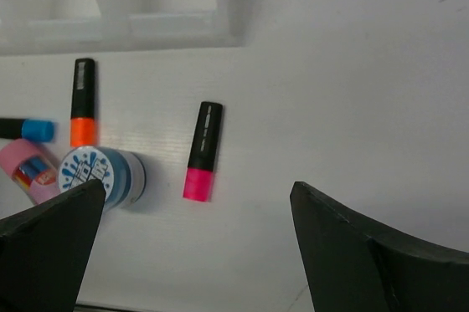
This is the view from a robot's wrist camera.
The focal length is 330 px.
- Looking down from my wrist, is the blue-capped marker at (8, 128) off to my left?
- yes
- How far left or right of the fingertips is the orange marker at (82, 107)? Tell me briefly.
- For the orange marker at (82, 107): 13.8 centimeters to the left.
- How far would my fingertips travel in a straight line to get to the pink marker at (199, 174)? Tell me briefly.
- It measures 19.0 centimeters.
